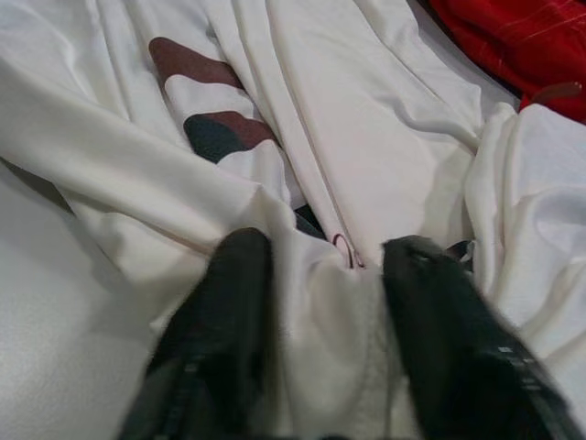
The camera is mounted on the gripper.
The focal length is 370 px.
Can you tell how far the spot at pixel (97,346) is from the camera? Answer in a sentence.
Along the camera's viewing axis, the spot at pixel (97,346) is 96 mm out.
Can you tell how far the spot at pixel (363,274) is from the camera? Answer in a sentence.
Along the camera's viewing axis, the spot at pixel (363,274) is 91 mm out.
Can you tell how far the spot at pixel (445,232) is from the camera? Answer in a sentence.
Along the camera's viewing axis, the spot at pixel (445,232) is 144 mm out.
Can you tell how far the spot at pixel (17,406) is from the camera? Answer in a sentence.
Along the camera's viewing axis, the spot at pixel (17,406) is 86 mm out.
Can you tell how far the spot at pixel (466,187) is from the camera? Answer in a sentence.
Along the camera's viewing axis, the spot at pixel (466,187) is 154 mm out.
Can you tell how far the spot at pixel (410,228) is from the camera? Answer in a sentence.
Along the camera's viewing axis, the spot at pixel (410,228) is 139 mm out.
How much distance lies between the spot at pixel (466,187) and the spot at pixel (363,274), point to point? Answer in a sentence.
The vector from the spot at pixel (466,187) to the spot at pixel (363,274) has a length of 88 mm.
